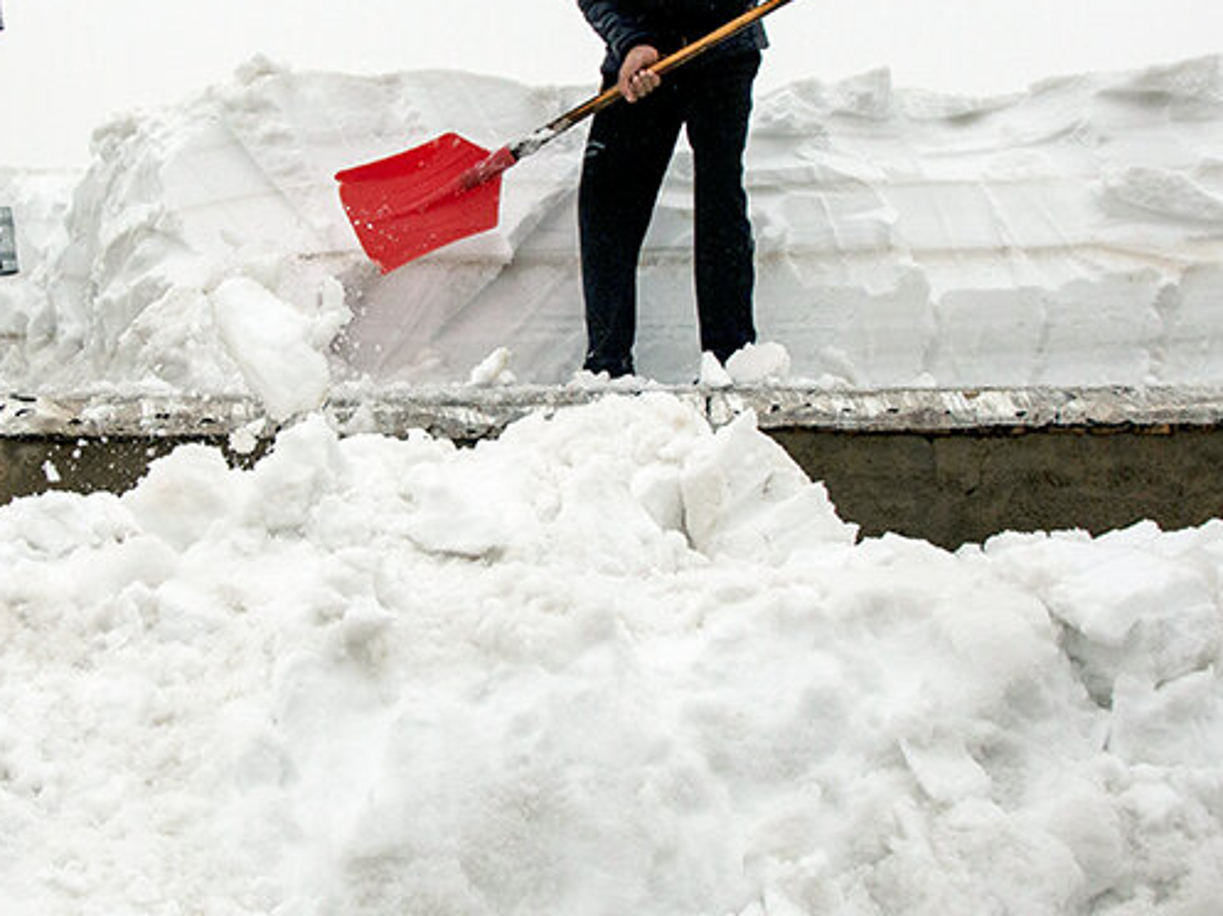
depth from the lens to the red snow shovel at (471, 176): 447 centimeters
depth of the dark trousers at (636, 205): 423 centimeters
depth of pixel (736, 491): 270 centimeters
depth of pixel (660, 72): 399 centimeters
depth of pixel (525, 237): 473 centimeters
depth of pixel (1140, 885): 204 centimeters
